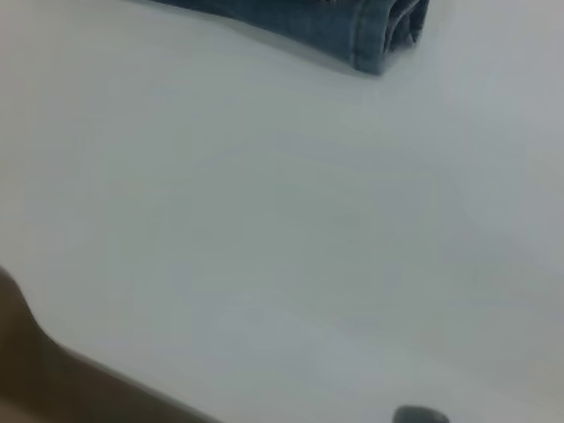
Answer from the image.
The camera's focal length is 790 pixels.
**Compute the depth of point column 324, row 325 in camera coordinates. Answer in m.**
0.405

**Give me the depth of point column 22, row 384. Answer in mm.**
1211

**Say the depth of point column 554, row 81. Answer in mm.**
471

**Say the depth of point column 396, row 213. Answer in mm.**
435

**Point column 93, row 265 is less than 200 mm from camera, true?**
no

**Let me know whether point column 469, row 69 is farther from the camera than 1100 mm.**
no

